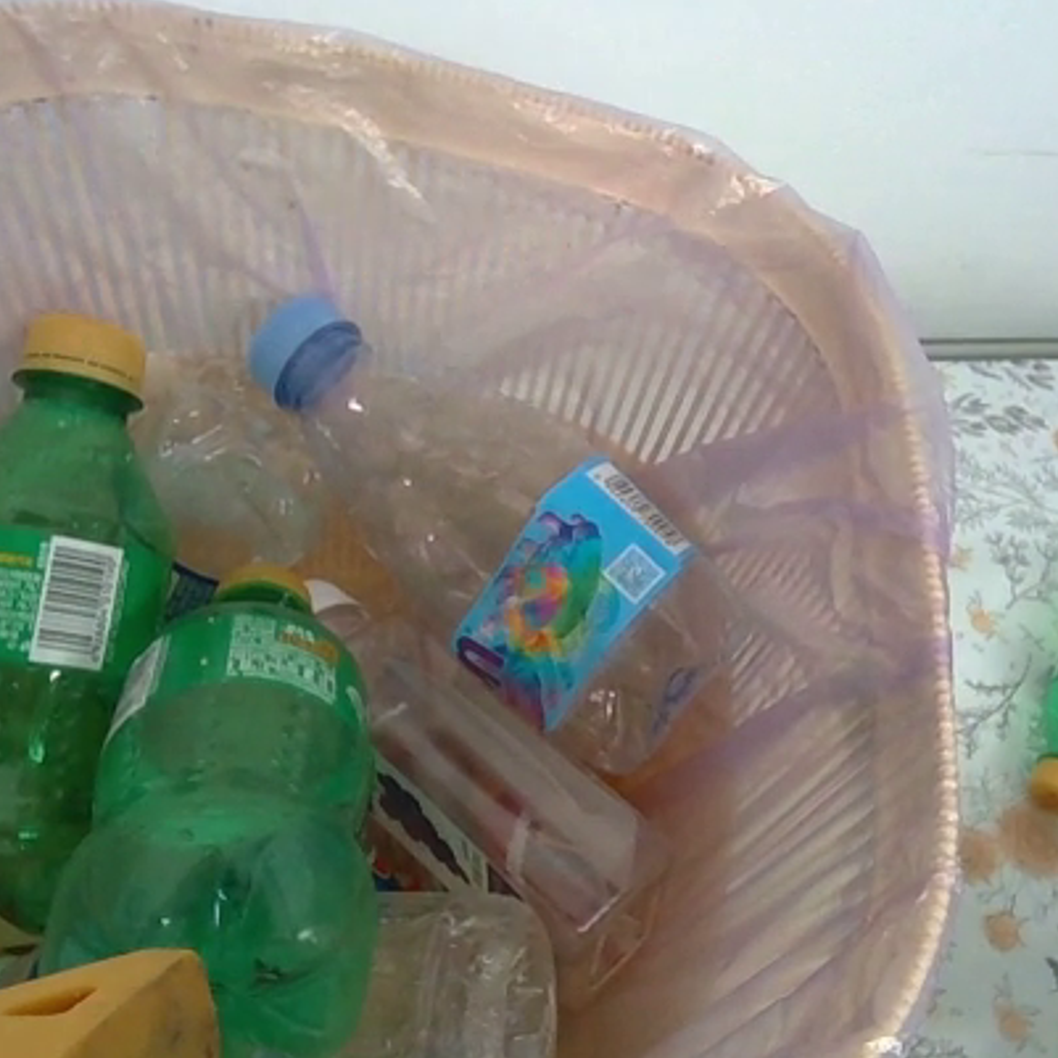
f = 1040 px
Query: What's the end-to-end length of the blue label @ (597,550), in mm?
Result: 69mm.
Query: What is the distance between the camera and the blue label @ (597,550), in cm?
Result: 26.9cm.
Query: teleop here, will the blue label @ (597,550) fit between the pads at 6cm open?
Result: Yes.
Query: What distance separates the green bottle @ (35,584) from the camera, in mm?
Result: 251mm.
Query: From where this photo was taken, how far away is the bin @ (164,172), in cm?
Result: 26.7cm.
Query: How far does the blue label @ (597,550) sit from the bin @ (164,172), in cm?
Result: 14.9cm.
